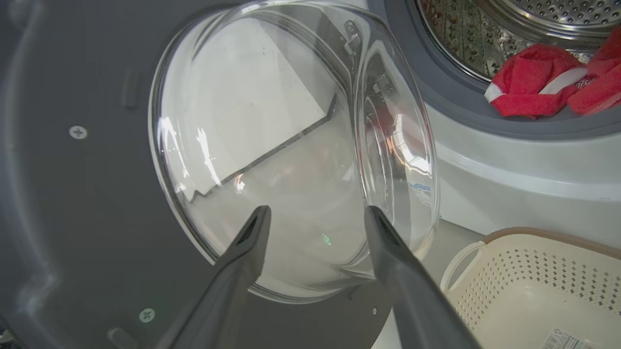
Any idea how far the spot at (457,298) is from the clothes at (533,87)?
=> ~33.7 centimetres
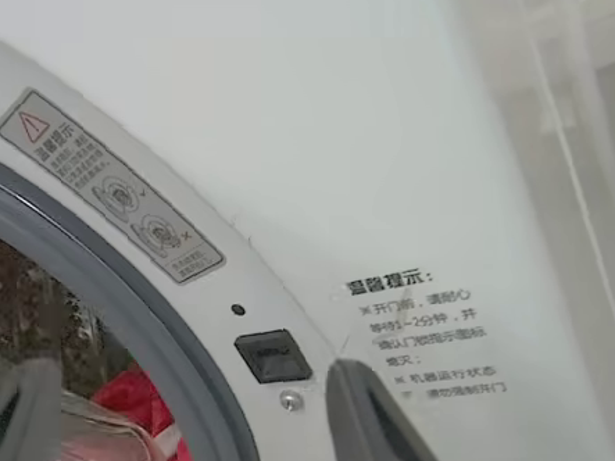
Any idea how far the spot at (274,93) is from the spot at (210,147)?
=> ~2.3 centimetres
